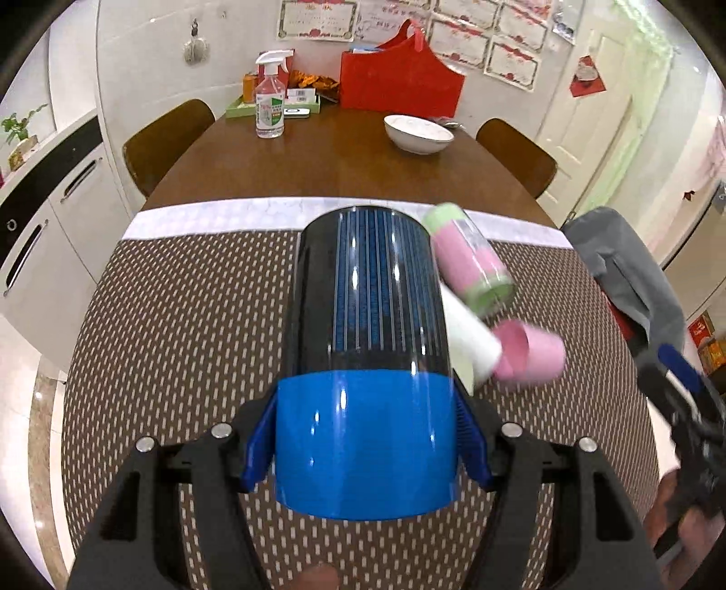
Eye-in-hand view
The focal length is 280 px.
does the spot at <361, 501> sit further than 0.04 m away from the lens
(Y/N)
Y.
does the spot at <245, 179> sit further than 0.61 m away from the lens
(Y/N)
N.
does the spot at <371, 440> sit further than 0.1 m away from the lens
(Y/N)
N.
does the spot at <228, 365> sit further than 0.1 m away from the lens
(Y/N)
Y.
